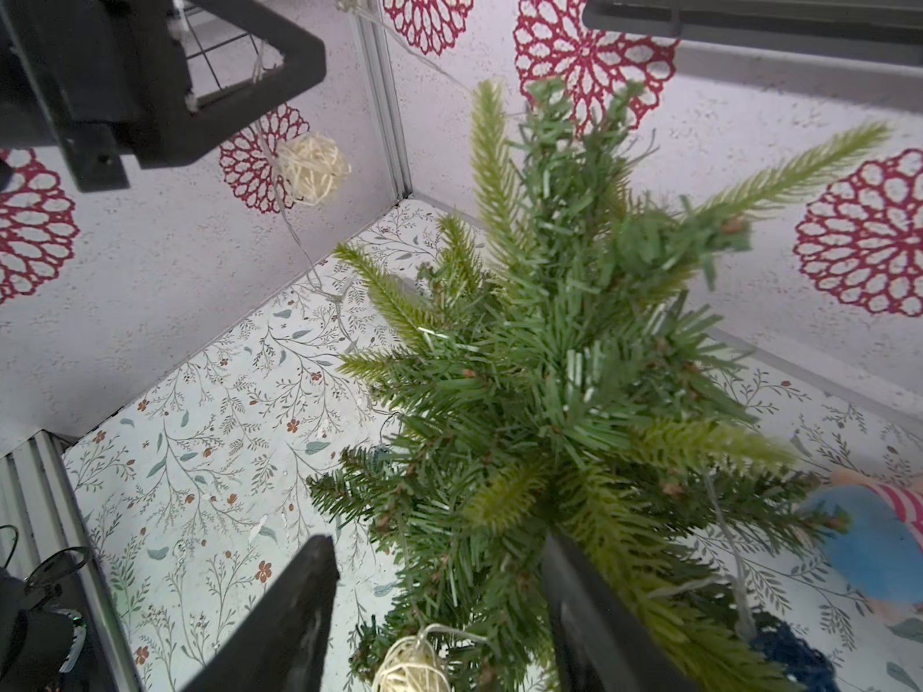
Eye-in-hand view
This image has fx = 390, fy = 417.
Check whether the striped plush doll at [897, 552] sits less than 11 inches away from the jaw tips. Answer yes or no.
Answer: no
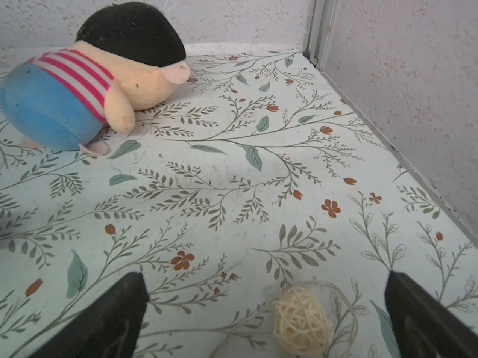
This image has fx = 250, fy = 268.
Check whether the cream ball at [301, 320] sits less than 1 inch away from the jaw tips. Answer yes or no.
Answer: no
